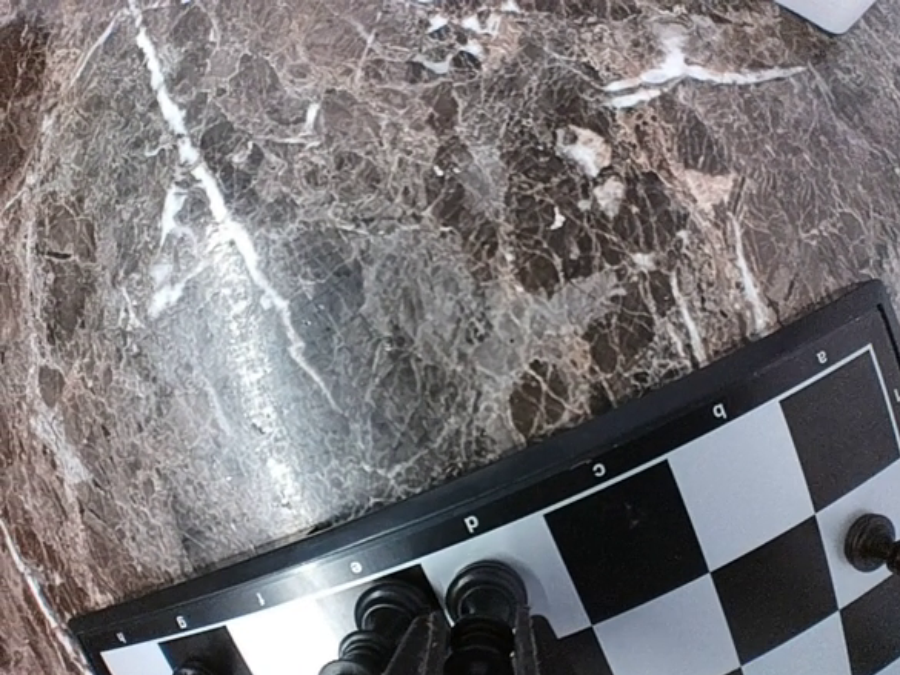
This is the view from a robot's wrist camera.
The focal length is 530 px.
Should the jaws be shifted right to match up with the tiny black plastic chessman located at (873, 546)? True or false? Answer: True.
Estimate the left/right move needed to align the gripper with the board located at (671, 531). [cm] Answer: right: 4.5
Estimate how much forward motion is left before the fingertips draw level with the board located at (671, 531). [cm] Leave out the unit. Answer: 2.5
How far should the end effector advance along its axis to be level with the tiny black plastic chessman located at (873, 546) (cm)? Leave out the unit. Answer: 1.1
